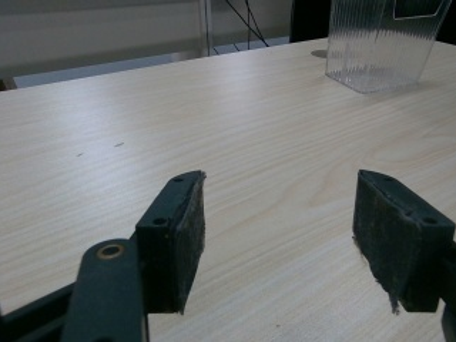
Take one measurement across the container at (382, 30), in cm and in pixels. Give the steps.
Physical span ≈ 12.1 cm
Edge pixels: (328, 46), (431, 46)
Apparent span = 431 - 328 = 103 px
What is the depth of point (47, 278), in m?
0.166
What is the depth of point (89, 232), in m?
0.192
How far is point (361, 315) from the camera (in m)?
0.153
